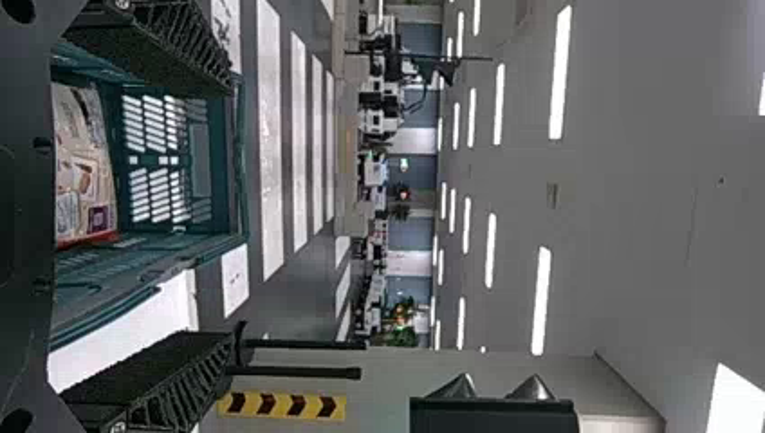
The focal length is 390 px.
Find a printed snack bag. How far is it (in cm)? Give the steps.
Location: (85, 197)
Edge pixels: (83, 88), (87, 240)
Span in the image = sqrt((87 - 83)^2 + (240 - 88)^2) = 152 px
Actual span: about 14.8 cm
Distance = focal length * actual span / span in the image = 390 * 14.8 / 152 = 38.0 cm
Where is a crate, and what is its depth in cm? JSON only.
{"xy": [174, 136], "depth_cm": 47.3}
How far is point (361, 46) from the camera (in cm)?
679.4
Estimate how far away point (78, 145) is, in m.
0.359
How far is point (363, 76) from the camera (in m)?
6.568
